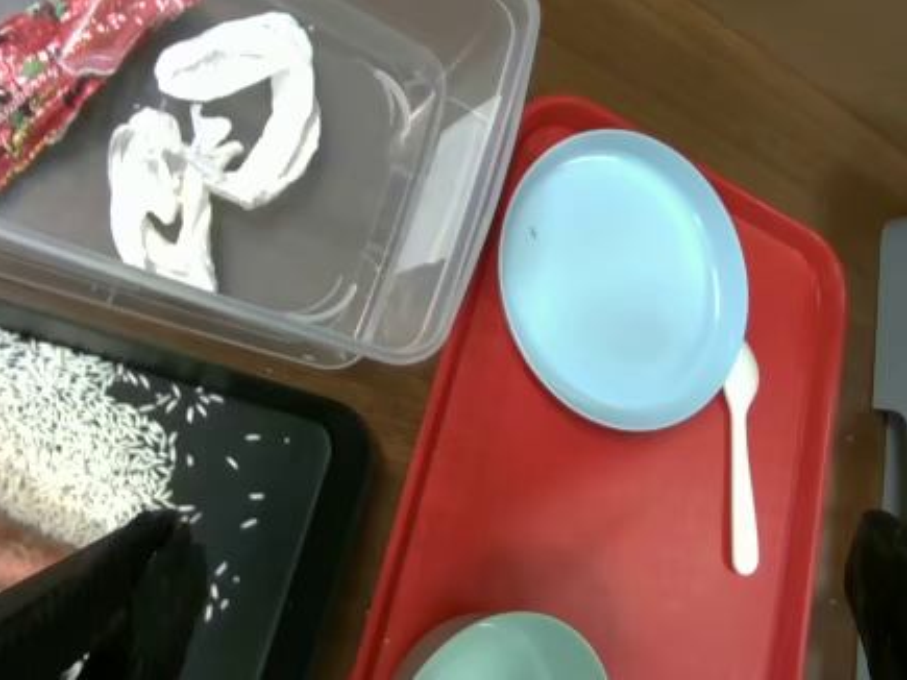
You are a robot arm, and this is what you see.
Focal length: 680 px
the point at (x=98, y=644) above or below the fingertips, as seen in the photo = Below
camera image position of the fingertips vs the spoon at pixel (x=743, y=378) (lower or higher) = Lower
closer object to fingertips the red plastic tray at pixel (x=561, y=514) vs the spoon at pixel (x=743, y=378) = The red plastic tray
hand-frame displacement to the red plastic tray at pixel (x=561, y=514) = Right 2.2 cm, down 20.5 cm and forward 22.5 cm
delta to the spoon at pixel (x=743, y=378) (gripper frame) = Right 14.9 cm, down 17.3 cm and forward 32.1 cm
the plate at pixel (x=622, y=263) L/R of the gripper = Right
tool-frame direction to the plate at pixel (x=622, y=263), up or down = Down
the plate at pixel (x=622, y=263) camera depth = 42.9 cm
